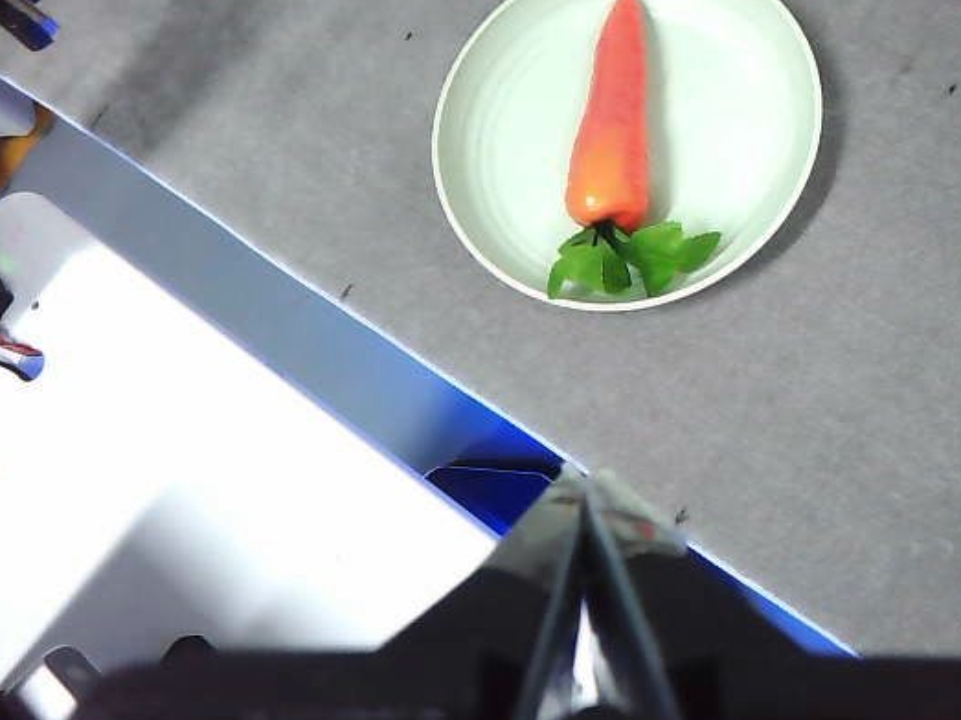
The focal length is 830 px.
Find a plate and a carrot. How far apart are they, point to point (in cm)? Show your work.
Plate: at (732, 67), depth ≈ 43.3 cm
Carrot: at (605, 197), depth ≈ 39.0 cm
Difference in the image plane ≈ 10.0 cm
Depth difference = 43.3 − 39.0 = 4.3 cm
Distance = √(difference in the image plane² + depth difference²) = √(10.0² + 4.3²) = 10.9 cm
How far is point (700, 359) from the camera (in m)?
0.402
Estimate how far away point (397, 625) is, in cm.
44.2
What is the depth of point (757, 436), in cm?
38.7
